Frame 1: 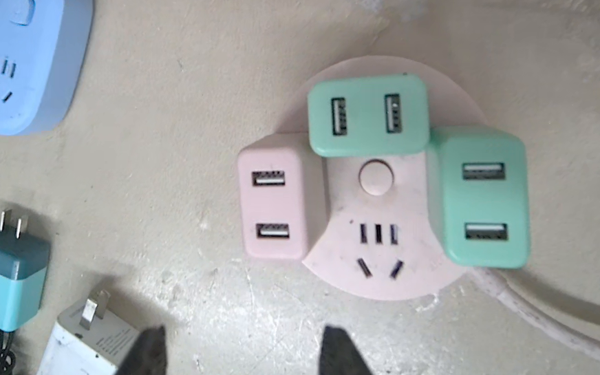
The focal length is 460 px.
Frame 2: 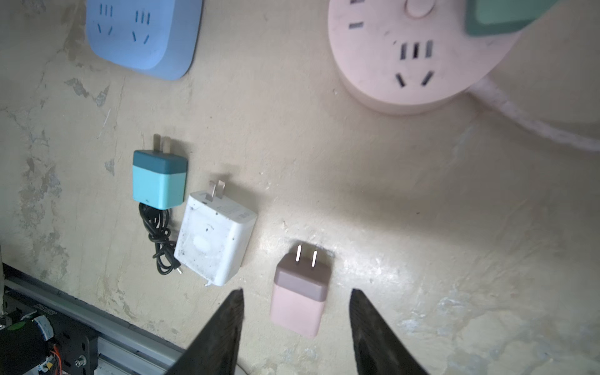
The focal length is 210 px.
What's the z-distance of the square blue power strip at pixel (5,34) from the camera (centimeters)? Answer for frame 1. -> 23.1 cm
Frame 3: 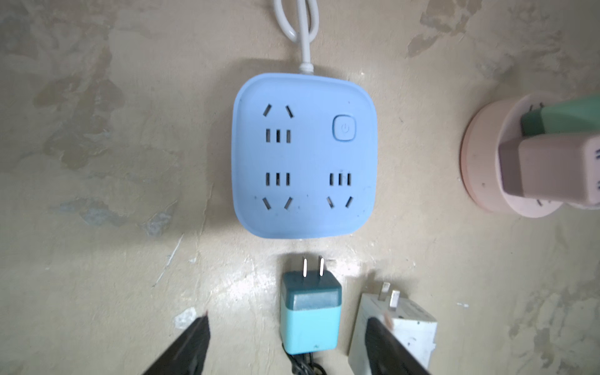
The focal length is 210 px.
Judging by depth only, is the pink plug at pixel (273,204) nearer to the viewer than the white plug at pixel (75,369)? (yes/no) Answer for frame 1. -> yes
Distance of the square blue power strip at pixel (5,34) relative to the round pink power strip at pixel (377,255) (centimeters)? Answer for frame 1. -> 22.3 cm
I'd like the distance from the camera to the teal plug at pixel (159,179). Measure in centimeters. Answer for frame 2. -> 18.6 cm
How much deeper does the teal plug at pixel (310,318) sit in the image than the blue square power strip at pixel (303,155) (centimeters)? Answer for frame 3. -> 2.3 cm
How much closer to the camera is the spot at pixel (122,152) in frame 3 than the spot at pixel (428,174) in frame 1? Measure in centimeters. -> 5.2 cm
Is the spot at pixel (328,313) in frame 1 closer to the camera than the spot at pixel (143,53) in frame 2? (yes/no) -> no
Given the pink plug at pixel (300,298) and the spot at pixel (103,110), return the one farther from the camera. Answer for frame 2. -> the spot at pixel (103,110)
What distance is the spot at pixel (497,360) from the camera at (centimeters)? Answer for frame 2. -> 14.9 cm
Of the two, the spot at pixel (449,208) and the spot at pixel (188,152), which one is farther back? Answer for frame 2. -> the spot at pixel (188,152)
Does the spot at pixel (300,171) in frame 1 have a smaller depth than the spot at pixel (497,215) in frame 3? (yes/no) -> yes
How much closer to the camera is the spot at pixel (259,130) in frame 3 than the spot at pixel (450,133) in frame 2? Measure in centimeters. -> 2.5 cm
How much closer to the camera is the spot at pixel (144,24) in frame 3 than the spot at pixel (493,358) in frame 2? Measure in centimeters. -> 2.4 cm
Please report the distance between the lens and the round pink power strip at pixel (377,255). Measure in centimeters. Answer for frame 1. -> 21.9 cm
